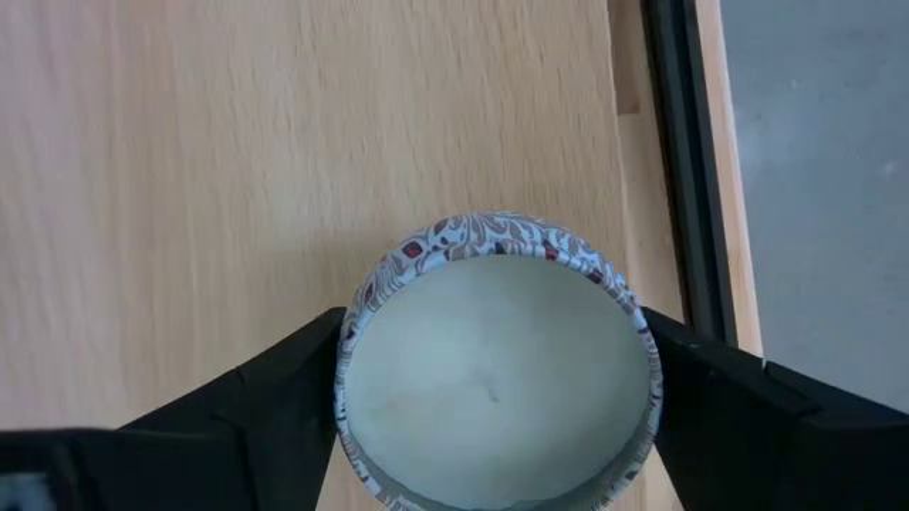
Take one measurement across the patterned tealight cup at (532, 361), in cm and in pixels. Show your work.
Real size ≈ 5.8 cm
Edge pixels: (337, 361), (659, 361)
Apparent size = 659 - 337 = 322 px
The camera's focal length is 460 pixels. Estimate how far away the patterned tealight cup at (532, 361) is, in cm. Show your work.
Depth = focal length × real size / apparent size = 460 × 5.8 / 322 = 8.3 cm
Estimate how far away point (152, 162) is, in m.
0.128
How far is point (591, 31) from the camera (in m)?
0.122
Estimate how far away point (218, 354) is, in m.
0.132
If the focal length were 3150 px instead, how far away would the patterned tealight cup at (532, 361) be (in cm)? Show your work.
Depth = focal length × real size / apparent size = 3150 × 5.8 / 322 = 56.7 cm
